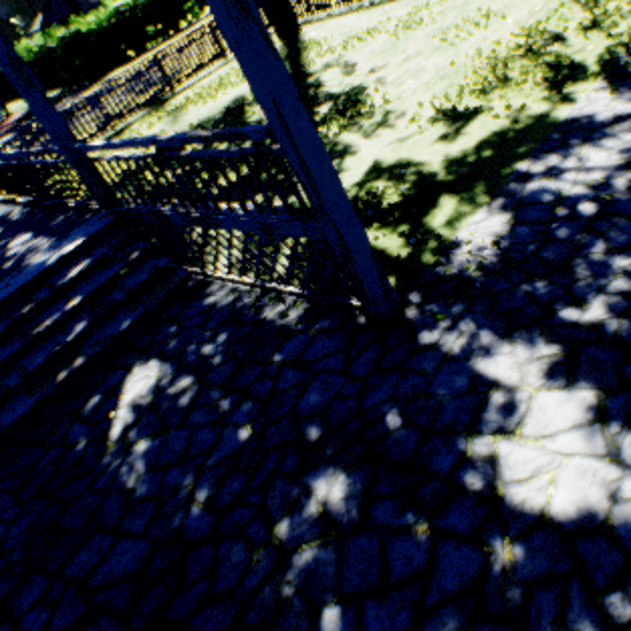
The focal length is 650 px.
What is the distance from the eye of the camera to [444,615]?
3.75 m

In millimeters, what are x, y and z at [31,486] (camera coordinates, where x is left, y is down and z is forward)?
(2772, 1662, 6742)

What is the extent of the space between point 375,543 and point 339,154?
7265 millimetres

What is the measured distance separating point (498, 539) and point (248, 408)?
9.22 feet

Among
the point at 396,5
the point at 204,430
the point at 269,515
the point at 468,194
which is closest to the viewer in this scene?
the point at 269,515

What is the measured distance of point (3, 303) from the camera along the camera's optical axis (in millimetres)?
8827

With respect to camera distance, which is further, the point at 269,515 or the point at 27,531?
the point at 27,531

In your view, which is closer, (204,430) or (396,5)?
(204,430)

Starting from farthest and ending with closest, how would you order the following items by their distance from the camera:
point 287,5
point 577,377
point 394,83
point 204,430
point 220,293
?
point 287,5
point 394,83
point 220,293
point 204,430
point 577,377

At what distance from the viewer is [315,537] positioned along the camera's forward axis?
4607 millimetres

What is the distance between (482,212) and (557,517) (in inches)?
153

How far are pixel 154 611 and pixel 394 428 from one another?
2.12 meters

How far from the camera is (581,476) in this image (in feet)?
13.1

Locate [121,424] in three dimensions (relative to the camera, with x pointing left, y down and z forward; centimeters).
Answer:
(195, 109, 689)

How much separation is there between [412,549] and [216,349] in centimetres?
364

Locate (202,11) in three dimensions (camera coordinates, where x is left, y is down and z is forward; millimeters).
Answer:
(6818, -18835, 39060)

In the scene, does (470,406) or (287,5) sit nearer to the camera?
(470,406)

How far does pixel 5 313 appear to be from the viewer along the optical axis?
27.5 ft

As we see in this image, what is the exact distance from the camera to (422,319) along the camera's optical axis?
5.95 meters

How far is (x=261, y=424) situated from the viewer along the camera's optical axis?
5.85 metres

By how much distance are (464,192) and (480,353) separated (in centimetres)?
289

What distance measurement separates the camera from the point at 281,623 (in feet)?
13.8

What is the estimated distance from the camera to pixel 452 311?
5.84 metres
